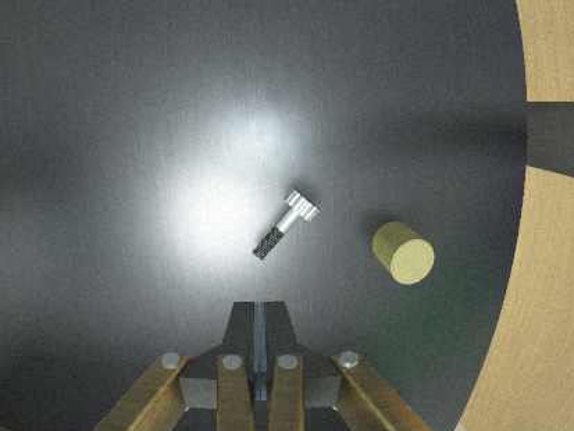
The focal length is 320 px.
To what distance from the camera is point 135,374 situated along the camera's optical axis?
25.9cm

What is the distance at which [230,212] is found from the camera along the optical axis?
0.725ft

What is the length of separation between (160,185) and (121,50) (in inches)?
4.04

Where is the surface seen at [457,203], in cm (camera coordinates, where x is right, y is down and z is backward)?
(13.8, -0.9, -23.4)

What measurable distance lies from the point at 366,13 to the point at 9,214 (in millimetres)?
333

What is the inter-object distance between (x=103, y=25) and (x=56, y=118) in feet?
0.26

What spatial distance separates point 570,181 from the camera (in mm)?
1159

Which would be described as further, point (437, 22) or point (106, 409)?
point (106, 409)

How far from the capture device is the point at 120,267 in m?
0.23

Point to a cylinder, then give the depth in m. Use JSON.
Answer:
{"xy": [403, 252], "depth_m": 0.196}

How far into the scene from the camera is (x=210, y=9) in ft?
0.59

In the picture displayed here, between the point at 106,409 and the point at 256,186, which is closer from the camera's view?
the point at 256,186

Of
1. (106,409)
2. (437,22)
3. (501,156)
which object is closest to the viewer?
(437,22)

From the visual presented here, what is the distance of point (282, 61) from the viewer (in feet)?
0.64

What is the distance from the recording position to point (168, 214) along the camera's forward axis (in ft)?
0.71

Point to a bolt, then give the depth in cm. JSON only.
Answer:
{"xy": [287, 221], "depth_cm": 20.9}

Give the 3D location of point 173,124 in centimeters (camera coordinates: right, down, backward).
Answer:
(-7.7, -6.2, -20.1)

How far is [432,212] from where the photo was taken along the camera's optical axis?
0.23 m

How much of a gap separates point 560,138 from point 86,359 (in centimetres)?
54.8
